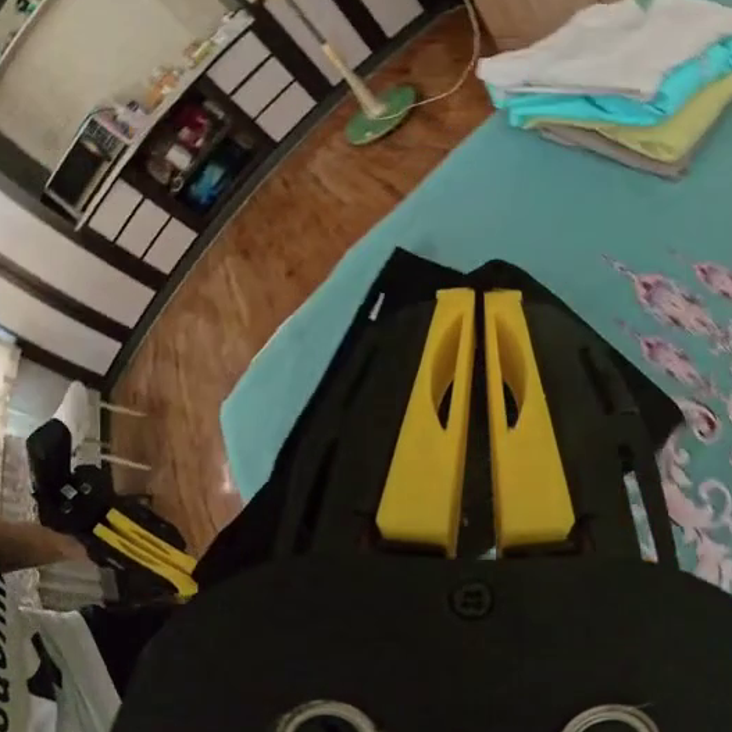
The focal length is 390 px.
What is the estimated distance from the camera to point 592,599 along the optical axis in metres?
0.044

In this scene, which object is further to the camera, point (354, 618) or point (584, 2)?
point (584, 2)

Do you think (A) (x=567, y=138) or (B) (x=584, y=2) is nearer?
(A) (x=567, y=138)

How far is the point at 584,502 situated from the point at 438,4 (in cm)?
360.9

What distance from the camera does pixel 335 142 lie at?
240.1 cm

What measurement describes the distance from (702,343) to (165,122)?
332.6cm

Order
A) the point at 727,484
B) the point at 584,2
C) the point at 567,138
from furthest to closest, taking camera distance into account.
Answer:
the point at 584,2, the point at 567,138, the point at 727,484

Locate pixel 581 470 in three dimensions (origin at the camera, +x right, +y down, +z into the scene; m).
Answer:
(0.038, 0.021, 0.064)

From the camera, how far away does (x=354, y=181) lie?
2063 mm

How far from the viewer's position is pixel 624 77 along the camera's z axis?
28.5 centimetres

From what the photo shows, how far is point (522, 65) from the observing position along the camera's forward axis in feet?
1.427

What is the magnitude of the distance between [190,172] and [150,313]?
4.163 ft

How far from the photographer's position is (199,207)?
114.77 inches

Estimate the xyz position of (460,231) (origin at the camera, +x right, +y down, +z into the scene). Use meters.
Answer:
(0.155, -0.228, 0.620)

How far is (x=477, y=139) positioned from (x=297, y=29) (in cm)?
250.6

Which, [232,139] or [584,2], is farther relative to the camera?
[232,139]

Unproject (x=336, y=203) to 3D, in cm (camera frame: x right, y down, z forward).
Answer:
(-19.4, -89.6, 209.0)

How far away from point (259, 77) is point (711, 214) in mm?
2975

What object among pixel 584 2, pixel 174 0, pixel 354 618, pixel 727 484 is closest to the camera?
pixel 354 618

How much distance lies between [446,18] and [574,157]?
2.975 m

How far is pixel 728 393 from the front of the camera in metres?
0.301

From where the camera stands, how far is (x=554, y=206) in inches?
20.31

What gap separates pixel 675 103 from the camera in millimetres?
288
